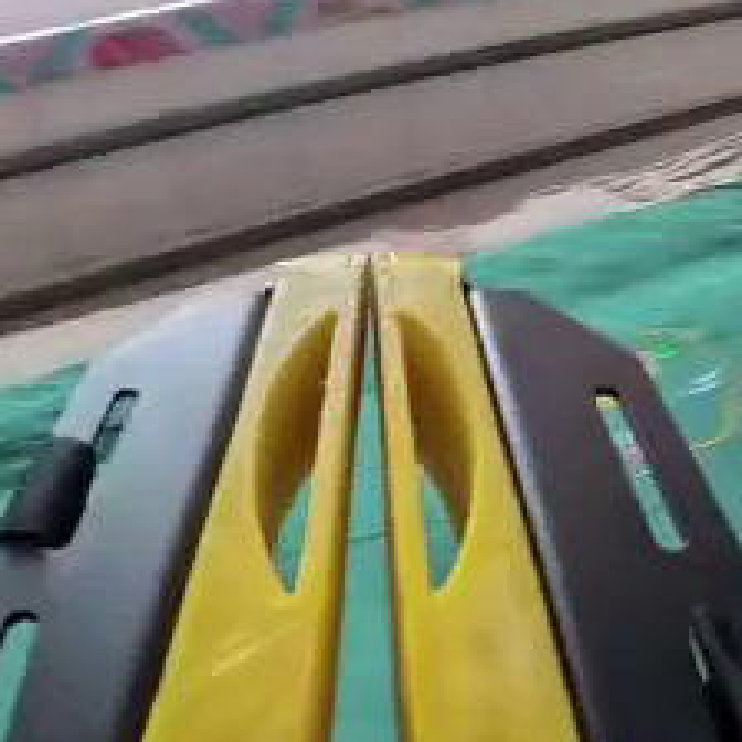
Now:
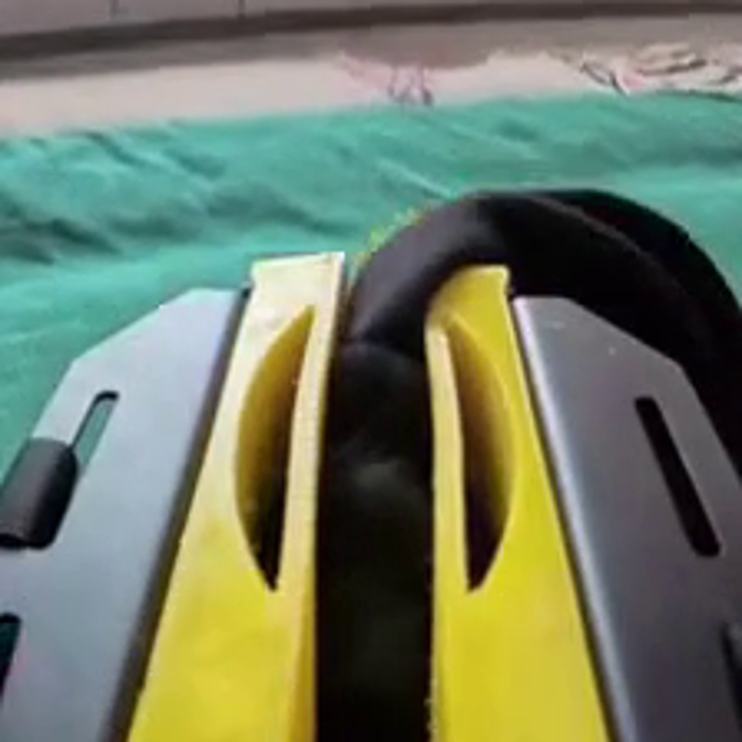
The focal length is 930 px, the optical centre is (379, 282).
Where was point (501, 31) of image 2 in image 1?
[547, 174]
